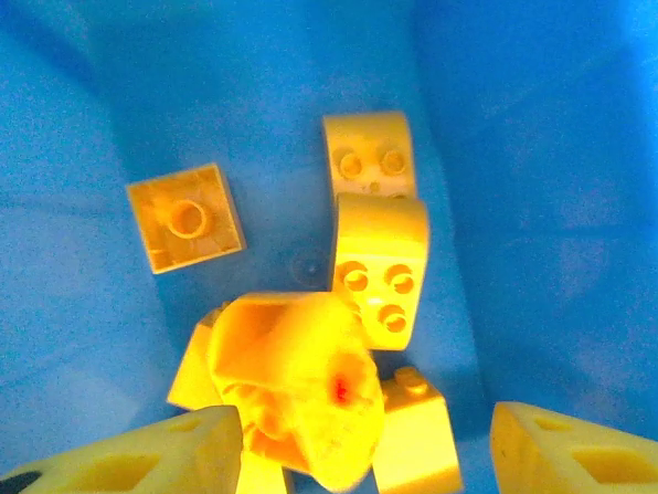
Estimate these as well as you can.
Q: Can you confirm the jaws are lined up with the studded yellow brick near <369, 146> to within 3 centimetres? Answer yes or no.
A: no
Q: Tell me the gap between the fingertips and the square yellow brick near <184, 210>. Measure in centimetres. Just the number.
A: 10.1
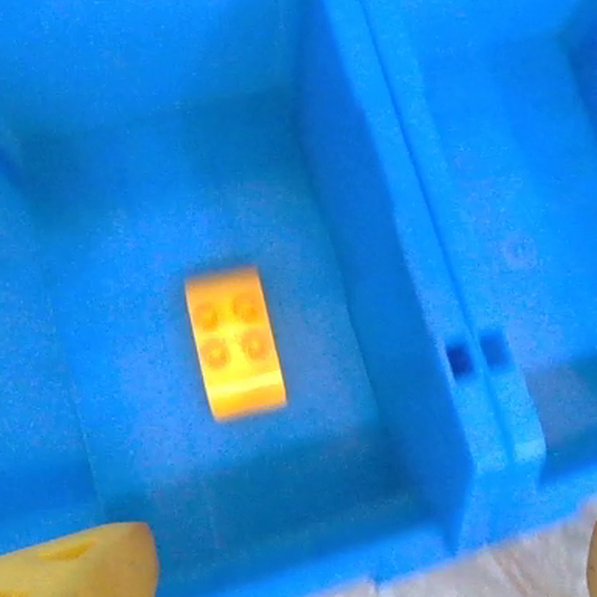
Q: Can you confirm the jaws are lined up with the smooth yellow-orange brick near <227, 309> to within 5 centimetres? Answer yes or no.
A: no
